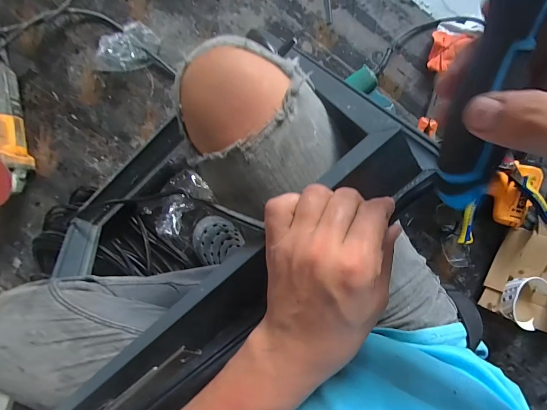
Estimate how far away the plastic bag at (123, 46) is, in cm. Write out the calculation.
Edges: (97, 47), (159, 47)
Physical size ~ 12.6 cm
Size in pixels = 159 - 97 = 62 px
Focal length ~ 310 px
Depth = focal length * physical size / size in pixels = 310 * 12.6 / 62 = 63.0 cm
